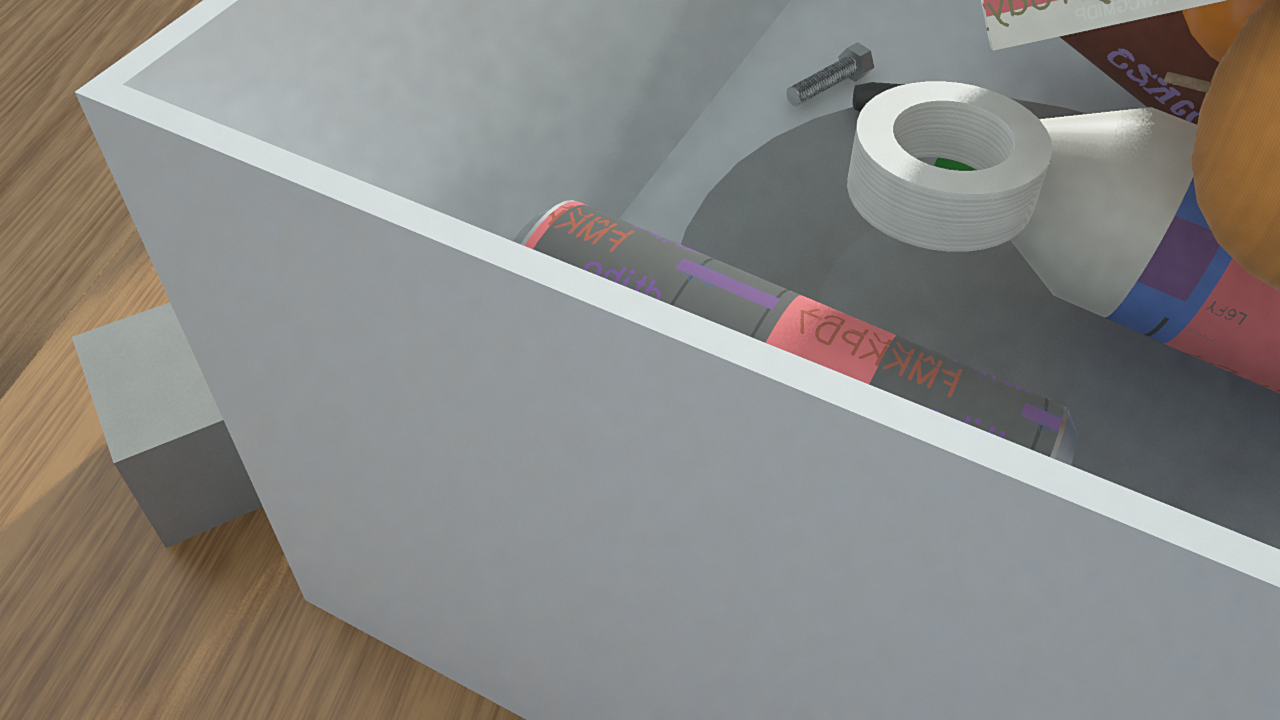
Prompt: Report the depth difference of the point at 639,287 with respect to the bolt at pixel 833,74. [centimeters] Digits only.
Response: -19.1

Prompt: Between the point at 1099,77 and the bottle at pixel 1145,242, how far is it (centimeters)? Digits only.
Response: 18.8

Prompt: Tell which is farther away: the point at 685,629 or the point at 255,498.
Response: point at 255,498

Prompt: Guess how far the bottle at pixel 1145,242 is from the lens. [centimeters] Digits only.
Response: 29.9

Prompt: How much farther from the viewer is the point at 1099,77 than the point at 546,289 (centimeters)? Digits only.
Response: 31.0

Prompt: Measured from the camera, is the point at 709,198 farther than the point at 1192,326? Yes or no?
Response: yes

